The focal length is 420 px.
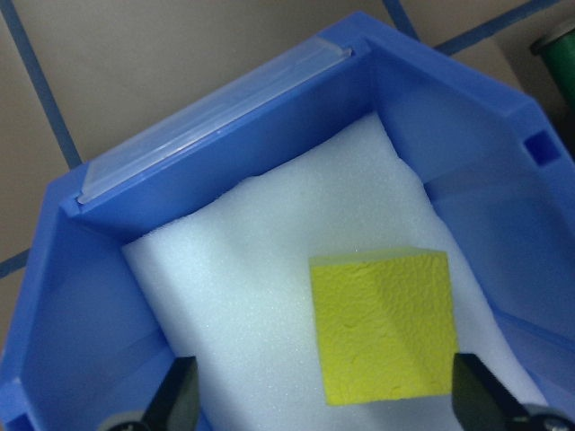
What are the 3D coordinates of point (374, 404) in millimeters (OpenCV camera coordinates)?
(46, 104, 228)

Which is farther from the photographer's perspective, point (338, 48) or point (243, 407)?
point (243, 407)

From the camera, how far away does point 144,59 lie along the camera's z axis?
28.2cm

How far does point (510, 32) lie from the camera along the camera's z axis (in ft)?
0.879

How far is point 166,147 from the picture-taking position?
0.690ft

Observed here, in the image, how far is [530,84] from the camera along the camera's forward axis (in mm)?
262

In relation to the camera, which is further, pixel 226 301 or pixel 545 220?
pixel 226 301

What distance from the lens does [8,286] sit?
0.928 feet

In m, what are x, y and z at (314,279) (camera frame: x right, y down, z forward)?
(0.010, 0.027, 0.176)

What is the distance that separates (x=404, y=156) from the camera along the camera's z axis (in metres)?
0.233

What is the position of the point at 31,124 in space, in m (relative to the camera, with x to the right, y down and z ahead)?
(-0.178, -0.063, 0.285)

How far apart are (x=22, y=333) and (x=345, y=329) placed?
124 millimetres

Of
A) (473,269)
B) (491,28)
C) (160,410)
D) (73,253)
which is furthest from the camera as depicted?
(491,28)

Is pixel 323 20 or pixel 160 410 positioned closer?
pixel 160 410

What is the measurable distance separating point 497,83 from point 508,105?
0.044ft

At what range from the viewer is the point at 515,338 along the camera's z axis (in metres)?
0.216

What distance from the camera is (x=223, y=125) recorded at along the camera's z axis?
0.207m

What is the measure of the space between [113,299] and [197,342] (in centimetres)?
5.3

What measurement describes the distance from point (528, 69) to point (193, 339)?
26.4cm

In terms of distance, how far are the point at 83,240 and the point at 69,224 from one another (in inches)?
0.41

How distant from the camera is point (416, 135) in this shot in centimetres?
20.3

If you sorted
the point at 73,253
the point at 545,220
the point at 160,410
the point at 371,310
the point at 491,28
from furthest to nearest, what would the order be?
1. the point at 491,28
2. the point at 73,253
3. the point at 371,310
4. the point at 545,220
5. the point at 160,410

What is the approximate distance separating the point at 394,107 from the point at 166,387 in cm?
16.4
